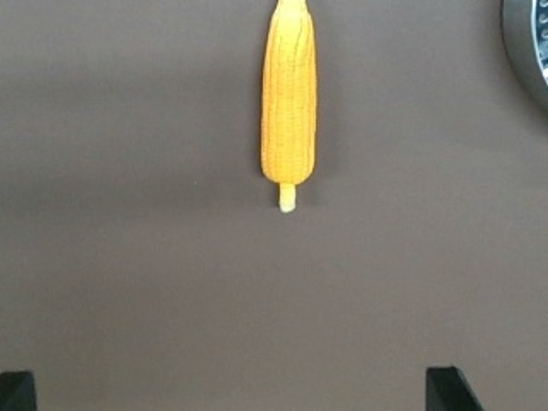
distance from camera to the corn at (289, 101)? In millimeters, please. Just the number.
561
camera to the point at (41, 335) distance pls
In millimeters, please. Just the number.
691
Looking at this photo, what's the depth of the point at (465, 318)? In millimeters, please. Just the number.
669
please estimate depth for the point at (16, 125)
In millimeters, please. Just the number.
618
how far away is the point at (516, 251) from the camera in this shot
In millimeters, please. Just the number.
644
